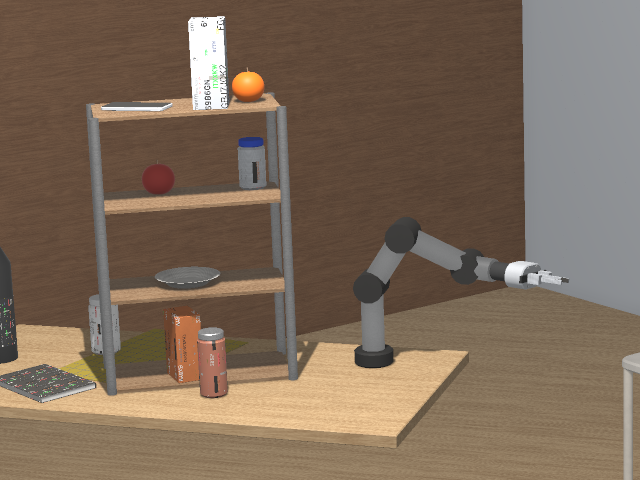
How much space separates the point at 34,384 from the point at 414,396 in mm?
854

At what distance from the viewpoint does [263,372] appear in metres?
4.12

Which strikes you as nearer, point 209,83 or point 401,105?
point 209,83

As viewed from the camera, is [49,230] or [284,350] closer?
[284,350]

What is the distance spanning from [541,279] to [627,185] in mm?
3467

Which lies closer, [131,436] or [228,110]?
[228,110]

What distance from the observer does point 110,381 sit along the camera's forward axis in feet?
13.18

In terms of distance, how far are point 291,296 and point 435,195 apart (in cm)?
368.3

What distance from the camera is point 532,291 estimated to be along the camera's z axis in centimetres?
790.0

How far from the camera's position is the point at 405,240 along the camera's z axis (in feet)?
13.32

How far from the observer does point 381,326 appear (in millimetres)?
4149

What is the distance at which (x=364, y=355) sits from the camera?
13.594 feet

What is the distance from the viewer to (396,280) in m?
7.62

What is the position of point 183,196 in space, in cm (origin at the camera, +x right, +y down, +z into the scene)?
(-30.3, -9.7, 405.7)

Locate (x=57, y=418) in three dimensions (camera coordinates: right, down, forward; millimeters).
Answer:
(-567, 386, 3951)

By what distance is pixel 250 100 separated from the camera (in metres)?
4.01

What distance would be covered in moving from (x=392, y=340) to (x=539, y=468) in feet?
5.04
